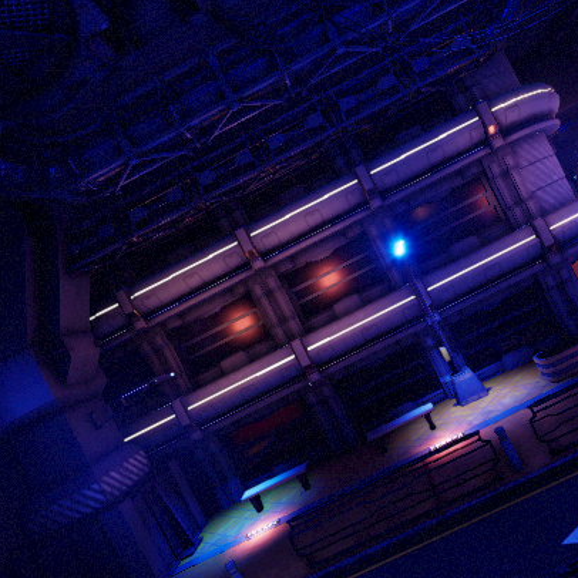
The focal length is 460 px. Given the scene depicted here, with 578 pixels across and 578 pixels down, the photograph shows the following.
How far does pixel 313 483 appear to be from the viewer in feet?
50.9

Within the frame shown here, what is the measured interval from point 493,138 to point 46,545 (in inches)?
778

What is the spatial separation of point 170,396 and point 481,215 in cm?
1405

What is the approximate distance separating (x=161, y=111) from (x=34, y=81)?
237cm

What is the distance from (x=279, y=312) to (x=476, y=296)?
7478 mm

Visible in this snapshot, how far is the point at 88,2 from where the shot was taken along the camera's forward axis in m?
8.35

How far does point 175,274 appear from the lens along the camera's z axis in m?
17.7

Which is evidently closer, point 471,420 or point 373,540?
point 373,540

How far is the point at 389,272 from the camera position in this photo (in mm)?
17139

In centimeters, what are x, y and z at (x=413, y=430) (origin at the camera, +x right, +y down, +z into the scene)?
(445, 506, 1548)

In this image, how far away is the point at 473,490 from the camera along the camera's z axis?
31.3ft

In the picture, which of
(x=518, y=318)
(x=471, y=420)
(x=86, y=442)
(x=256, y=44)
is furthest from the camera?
(x=518, y=318)

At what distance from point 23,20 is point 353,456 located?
48.4 feet

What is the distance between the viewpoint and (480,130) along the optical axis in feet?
52.5

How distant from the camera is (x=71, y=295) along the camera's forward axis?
15.9 metres

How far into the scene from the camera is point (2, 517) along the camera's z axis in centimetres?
1477

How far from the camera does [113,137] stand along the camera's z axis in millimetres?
10769

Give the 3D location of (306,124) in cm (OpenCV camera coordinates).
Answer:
(64, -506, 1455)

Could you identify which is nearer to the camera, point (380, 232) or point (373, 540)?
point (373, 540)

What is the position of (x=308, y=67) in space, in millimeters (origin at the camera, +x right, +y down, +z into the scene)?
(483, -4815, 10325)

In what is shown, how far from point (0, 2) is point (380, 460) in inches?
558

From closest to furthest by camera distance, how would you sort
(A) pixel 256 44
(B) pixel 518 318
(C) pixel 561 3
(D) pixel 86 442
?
(A) pixel 256 44
(D) pixel 86 442
(B) pixel 518 318
(C) pixel 561 3

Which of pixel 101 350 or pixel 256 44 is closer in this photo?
pixel 256 44
